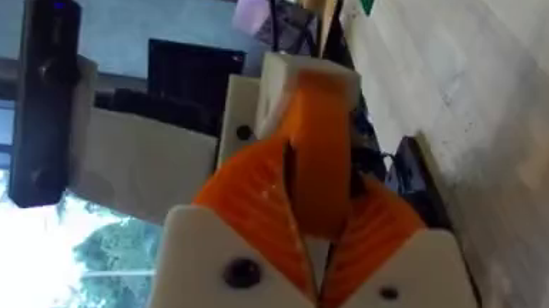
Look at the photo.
the point at (194, 50) depth (centimeters) ... 186.5
the point at (535, 166) depth estimate (centimeters) ... 31.5
closer: the point at (494, 260) or the point at (3, 127) ... point at (494, 260)
the point at (469, 144) distance to camera (centimeters) ... 40.0
estimated depth of the point at (84, 144) (centimeters) ... 31.2
lens-to-point at (498, 39) distance (centimeters) ... 37.3
range the point at (194, 50) to the point at (498, 39) (centimeters) ... 158.3
